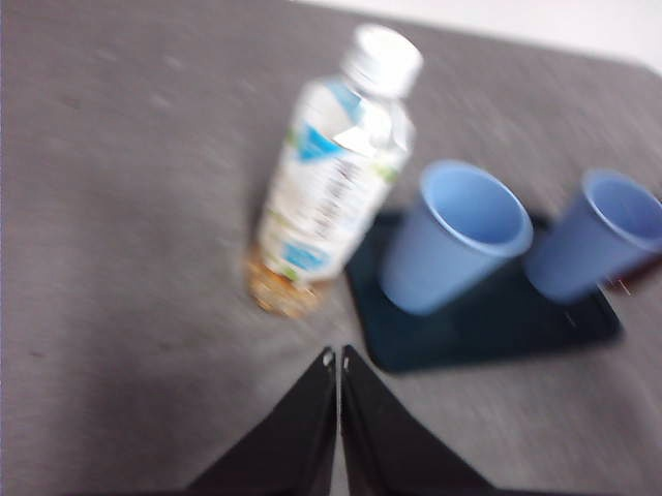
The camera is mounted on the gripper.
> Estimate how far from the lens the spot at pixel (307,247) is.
It's roughly 28.7 cm from the lens.
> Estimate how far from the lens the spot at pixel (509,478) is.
It's roughly 33.2 cm from the lens.
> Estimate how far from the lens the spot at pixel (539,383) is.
It's roughly 39.0 cm from the lens.
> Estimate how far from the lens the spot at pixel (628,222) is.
It's roughly 42.0 cm from the lens.
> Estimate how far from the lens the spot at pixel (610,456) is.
It's roughly 36.8 cm from the lens.
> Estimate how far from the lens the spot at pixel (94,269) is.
It's roughly 33.4 cm from the lens.
